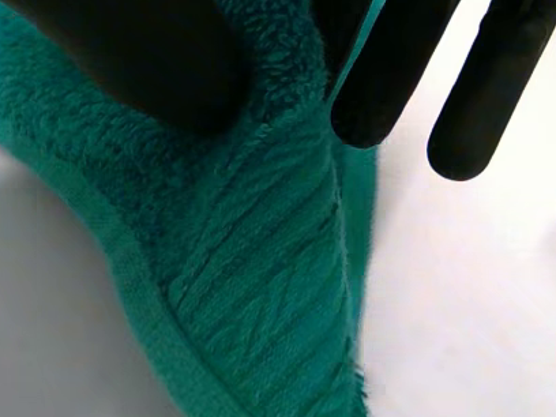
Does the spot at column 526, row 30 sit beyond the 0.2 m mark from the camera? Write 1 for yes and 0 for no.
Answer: 0
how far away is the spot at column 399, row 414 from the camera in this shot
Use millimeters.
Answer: Roughly 159 mm.
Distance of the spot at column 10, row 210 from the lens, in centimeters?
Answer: That's 14 cm.
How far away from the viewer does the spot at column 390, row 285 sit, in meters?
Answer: Somewhere near 0.18 m.
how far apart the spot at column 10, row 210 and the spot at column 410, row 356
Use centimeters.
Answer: Approximately 12 cm.
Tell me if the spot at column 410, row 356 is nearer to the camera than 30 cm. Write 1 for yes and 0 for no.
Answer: 1
